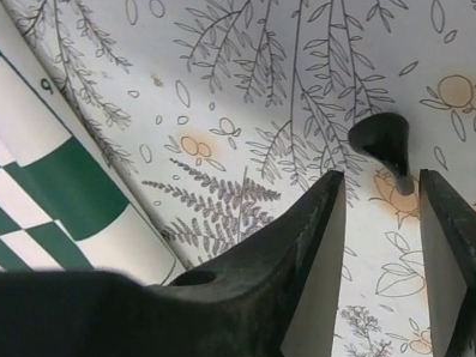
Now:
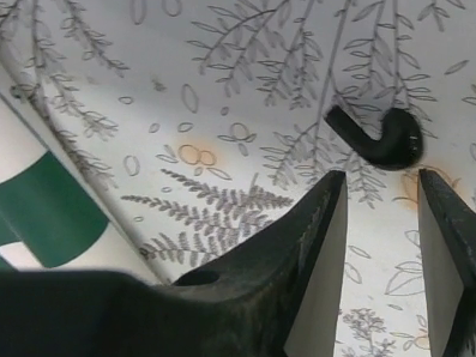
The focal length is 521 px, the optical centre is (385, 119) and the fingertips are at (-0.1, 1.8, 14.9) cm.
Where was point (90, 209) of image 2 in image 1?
[112, 191]
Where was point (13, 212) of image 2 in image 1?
[47, 190]
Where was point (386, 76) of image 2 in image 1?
[345, 76]
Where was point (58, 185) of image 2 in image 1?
[81, 167]
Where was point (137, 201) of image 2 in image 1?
[154, 187]
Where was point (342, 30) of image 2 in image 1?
[300, 30]
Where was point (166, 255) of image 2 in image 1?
[183, 238]
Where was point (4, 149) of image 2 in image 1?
[34, 132]
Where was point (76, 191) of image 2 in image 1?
[99, 174]
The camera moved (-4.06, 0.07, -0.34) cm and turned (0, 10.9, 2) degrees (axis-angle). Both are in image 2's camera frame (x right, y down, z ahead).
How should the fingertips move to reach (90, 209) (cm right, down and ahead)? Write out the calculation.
In image 1: (112, 191)
Lens distortion: small
Without the rotation = (112, 191) rotated by (0, -10.9, -2) degrees = (-27, 213)
Disparity in x = -27 - 90 = -117 px
Pixels from centre = -27 - 385 = -412 px
Depth = (focal length * move right - pixels from centre * move ahead) / disparity = (521 * (-4.06) - (-412) * (-0.34)) / (-117) = (-2115.26 - 140.08) / (-117) = -2255.34 / (-117) = 19.3 cm
Right of the camera = (x - centre x) * depth / focal length = (90 - 385) * 19.3 / 521 = -10.9 cm
Down from the camera = (y - centre y) * depth / focal length = (209 - 119) * 19.3 / 521 = 3.3 cm
From the fingertips = (right, down, depth) - fingertips = (-10.9, 3.3, 19.3) - (-0.1, 1.8, 14.9) = (-10.8, 1.5, 4.4) cm
Between the fingers? no
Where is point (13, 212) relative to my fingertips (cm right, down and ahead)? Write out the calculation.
In image 1: (47, 190)
Lens distortion: small
Without the rotation = (47, 190) rotated by (0, -10.9, -2) degrees = (-113, 217)
Disparity in x = -113 - 13 = -126 px
Pixels from centre = -113 - 385 = -498 px
Depth = (focal length * move right - pixels from centre * move ahead) / disparity = (521 * (-4.06) - (-498) * (-0.34)) / (-126) = (-2115.26 - 169.32) / (-126) = -2284.58 / (-126) = 18.1 cm
Right of the camera ≈ -13.1 cm
Down from the camera ≈ 3.3 cm
From the fingertips = (right, down, depth) - fingertips = (-13.1, 3.3, 18.1) - (-0.1, 1.8, 14.9) = (-13.0, 1.5, 3.2) cm
Between the fingers? no
